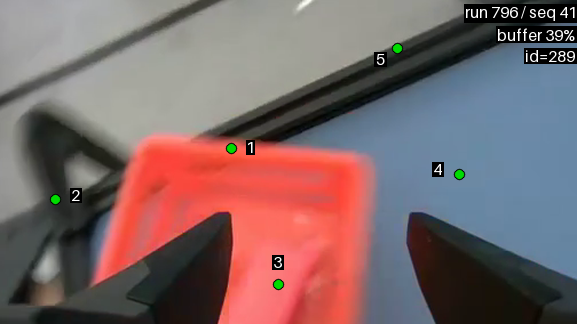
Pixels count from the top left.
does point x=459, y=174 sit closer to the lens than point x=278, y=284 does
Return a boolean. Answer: false
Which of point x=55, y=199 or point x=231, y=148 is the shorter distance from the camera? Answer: point x=231, y=148
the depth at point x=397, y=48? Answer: 9.3 in
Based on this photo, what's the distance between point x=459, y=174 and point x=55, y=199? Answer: 9.6 in
